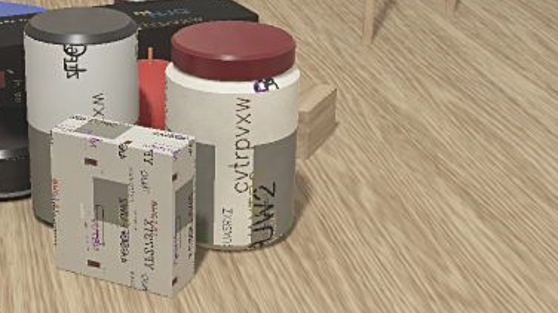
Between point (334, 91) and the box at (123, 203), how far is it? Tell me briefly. Around 26.3 centimetres.
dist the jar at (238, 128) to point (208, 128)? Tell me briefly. About 1.6 centimetres apart.
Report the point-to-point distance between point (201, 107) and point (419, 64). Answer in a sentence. The distance is about 40.0 centimetres.
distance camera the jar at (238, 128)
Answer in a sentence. I'd estimate 65.1 centimetres.
